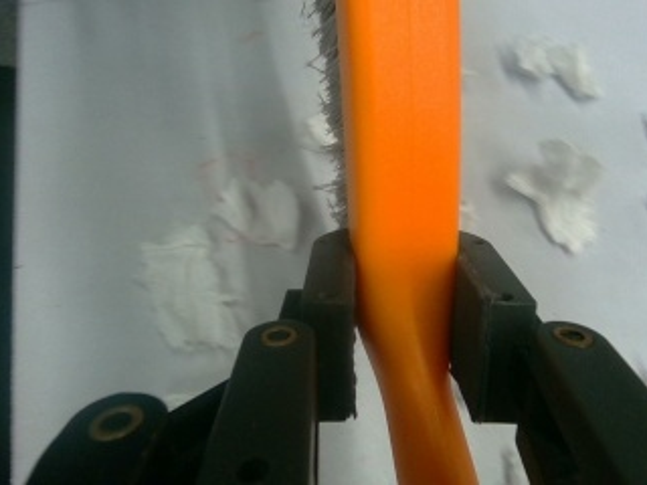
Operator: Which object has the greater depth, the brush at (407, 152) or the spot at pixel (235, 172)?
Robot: spot at pixel (235, 172)
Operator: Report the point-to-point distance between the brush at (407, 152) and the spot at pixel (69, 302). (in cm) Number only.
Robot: 17.5
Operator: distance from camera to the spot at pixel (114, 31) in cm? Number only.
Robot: 24.4
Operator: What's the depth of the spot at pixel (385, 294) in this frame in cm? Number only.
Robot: 8.9
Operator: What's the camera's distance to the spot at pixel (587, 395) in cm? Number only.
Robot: 5.5
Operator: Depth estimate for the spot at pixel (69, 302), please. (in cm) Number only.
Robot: 19.8
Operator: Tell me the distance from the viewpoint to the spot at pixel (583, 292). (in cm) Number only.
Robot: 19.7
